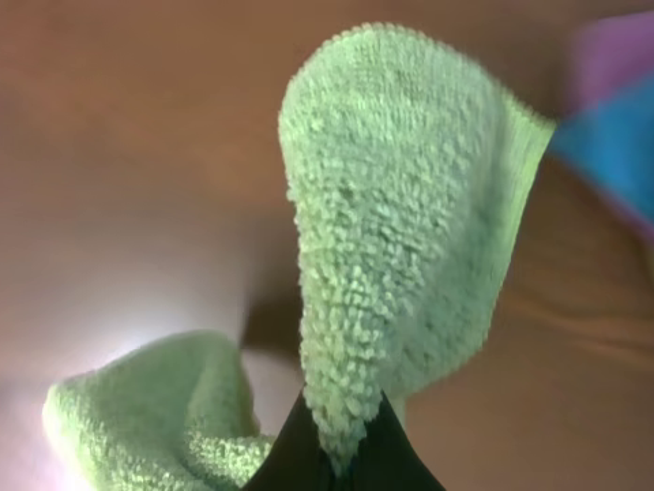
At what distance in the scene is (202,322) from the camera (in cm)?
34.7

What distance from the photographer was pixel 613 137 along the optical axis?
314mm

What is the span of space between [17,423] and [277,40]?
0.369 meters

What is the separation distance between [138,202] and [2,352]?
159mm

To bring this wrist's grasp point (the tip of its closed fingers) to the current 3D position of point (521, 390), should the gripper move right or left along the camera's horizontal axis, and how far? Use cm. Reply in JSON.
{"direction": "right", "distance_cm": 14.9}

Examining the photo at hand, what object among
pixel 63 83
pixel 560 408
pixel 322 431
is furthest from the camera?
pixel 63 83

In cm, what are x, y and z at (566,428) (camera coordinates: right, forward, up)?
(18.3, 33.4, -14.0)

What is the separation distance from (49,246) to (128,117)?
121mm

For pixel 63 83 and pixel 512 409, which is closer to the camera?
pixel 512 409

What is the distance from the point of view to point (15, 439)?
1.129 feet

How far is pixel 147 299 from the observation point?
0.350 metres

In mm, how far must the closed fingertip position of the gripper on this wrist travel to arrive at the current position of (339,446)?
30

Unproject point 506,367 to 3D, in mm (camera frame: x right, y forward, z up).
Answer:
(139, 339, -94)

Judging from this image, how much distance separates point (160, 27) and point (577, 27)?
346mm

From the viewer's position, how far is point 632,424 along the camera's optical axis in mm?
332

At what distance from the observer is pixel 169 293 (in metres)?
0.350

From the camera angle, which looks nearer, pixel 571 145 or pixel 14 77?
pixel 571 145

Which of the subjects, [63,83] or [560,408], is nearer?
[560,408]

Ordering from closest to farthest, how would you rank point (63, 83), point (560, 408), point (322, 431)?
point (322, 431), point (560, 408), point (63, 83)

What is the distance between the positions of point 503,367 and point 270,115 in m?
0.271

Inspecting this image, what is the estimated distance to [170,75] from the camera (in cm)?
36.3

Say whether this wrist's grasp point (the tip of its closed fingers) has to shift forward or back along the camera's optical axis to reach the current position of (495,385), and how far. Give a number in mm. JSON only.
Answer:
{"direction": "forward", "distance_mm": 243}

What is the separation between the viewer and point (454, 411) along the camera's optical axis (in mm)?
337

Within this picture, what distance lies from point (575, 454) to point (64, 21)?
21.19 inches

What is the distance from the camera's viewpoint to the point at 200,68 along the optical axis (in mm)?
363

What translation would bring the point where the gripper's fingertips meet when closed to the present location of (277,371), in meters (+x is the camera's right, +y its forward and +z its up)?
(-0.039, 0.248, -0.063)

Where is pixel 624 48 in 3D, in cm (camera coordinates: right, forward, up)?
(22.8, 33.1, 15.0)
